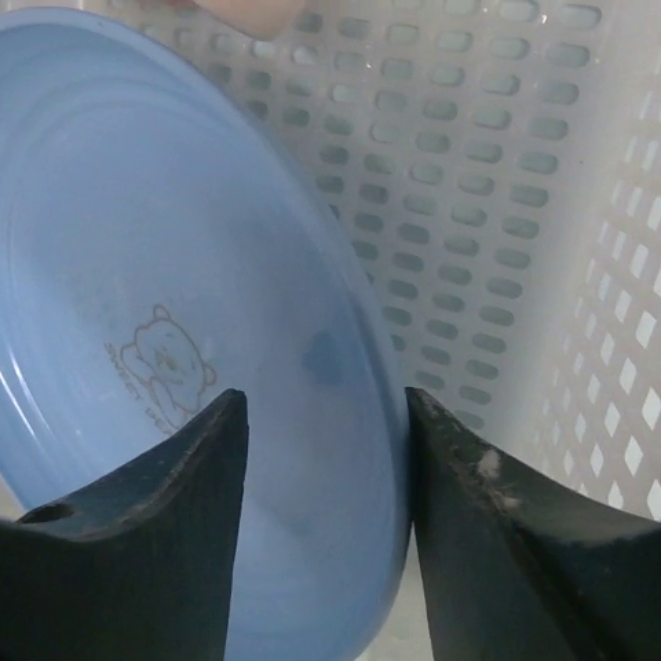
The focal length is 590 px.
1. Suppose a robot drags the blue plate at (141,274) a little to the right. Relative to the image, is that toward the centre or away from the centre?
Toward the centre.
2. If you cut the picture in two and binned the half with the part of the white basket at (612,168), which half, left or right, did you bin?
Right.
